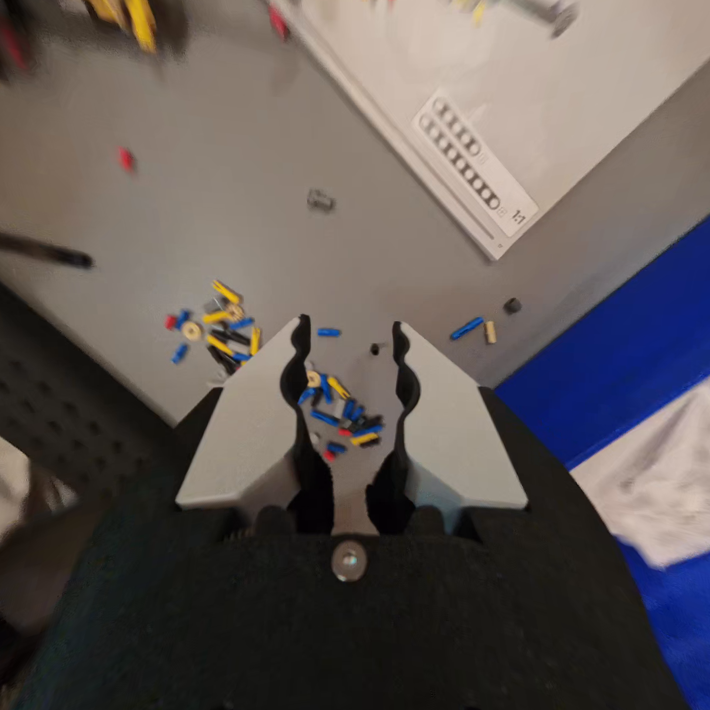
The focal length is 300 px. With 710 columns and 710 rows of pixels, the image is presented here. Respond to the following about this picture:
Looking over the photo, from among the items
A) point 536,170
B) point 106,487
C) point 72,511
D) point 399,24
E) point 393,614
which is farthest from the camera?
point 72,511

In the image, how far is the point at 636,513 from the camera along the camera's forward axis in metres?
0.216

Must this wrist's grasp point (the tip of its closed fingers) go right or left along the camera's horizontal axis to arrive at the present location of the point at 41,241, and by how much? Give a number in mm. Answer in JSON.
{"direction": "left", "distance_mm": 216}

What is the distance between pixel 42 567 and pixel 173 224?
1.332 ft

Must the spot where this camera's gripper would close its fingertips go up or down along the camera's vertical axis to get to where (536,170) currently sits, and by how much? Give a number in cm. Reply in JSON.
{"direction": "up", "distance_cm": 10.0}

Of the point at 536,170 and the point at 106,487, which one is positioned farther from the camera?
the point at 106,487

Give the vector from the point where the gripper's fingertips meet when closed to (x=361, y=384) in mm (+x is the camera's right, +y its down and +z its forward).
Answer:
(6, 38, 84)

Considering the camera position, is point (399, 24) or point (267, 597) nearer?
point (267, 597)

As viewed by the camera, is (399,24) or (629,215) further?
(629,215)

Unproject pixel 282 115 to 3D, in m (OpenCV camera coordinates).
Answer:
(-0.044, -0.145, 0.181)

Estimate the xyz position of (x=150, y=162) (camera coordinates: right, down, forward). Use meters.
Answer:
(-0.130, -0.123, 0.190)

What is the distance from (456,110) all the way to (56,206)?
264mm

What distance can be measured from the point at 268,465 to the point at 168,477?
0.072 feet

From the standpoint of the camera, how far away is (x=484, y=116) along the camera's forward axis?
0.582 ft

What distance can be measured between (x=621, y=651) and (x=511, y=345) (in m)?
0.205

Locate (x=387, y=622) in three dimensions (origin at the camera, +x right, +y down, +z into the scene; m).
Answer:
(0.005, 0.039, 0.043)

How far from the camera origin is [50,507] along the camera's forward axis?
0.306m

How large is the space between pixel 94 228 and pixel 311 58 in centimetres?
17.7

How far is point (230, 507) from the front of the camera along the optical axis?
0.202ft

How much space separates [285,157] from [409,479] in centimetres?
20.2

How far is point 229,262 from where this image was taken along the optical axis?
20.9 cm

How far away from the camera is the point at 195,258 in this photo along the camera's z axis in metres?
0.208

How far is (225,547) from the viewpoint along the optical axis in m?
0.051

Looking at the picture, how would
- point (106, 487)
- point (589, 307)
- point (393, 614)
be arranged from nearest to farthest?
point (393, 614), point (589, 307), point (106, 487)

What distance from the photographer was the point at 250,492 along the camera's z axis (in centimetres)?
6.4

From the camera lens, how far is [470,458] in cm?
7.1

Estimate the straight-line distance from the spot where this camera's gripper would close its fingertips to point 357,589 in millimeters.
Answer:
118
